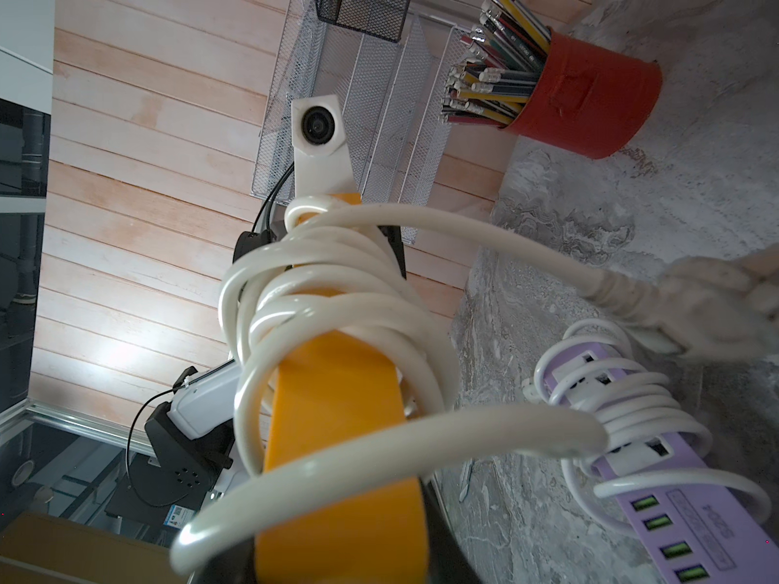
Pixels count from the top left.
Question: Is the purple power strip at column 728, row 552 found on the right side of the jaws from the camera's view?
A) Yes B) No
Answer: A) Yes

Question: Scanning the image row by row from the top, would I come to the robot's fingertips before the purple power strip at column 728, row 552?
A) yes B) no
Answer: A) yes

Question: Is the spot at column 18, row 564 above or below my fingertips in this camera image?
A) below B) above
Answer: A) below

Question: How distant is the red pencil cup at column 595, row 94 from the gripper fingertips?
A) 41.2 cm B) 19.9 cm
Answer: A) 41.2 cm

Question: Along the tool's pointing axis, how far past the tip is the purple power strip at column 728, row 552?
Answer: 2.8 cm.

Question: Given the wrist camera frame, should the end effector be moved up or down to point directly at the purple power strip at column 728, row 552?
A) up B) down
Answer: B) down

